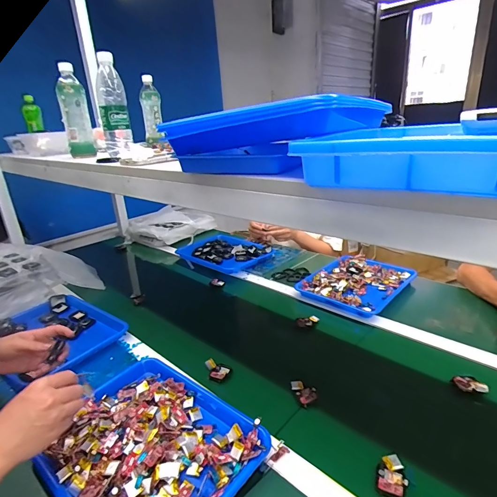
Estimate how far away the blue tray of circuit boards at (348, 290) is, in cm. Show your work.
Endpoints: (295, 288), (416, 273)
Real size ≈ 35.3 cm
Size in the image = √((416 − 295)² + (288 − 273)²) = 122 px
Focal length ≈ 330 px
Distance from the camera = focal length × real size / size in the image = 330 × 35.3 / 122 = 95.5 cm
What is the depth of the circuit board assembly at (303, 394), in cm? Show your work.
Endpoints: (301, 381), (301, 406)
Real size ≈ 4.8 cm
Size in the image = 406 − 381 = 25 px
Distance from the camera = focal length × real size / size in the image = 330 × 4.8 / 25 = 63.4 cm
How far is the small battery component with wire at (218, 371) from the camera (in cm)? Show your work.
Endpoints: (204, 363), (229, 375)
Real size ≈ 5.8 cm
Size in the image = √((229 − 204)² + (375 − 363)²) = 28 px
Distance from the camera = focal length × real size / size in the image = 330 × 5.8 / 28 = 68.4 cm
